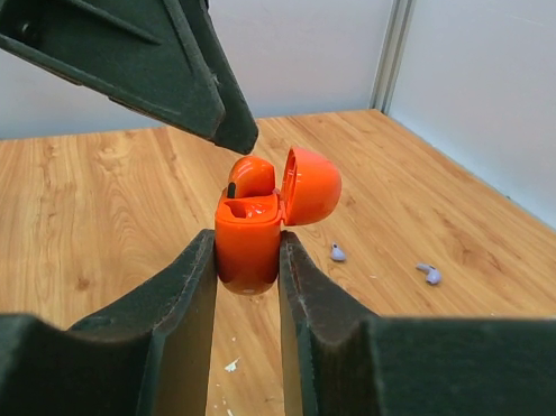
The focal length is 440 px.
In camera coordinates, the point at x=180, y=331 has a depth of 7.4 cm.
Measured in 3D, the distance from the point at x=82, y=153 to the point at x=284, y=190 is 58.8 cm.
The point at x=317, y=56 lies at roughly 82.0 cm from the camera.
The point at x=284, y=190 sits 13.8 cm from the camera.
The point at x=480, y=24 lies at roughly 68.2 cm from the camera.
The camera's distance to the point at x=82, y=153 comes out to 64.1 cm.
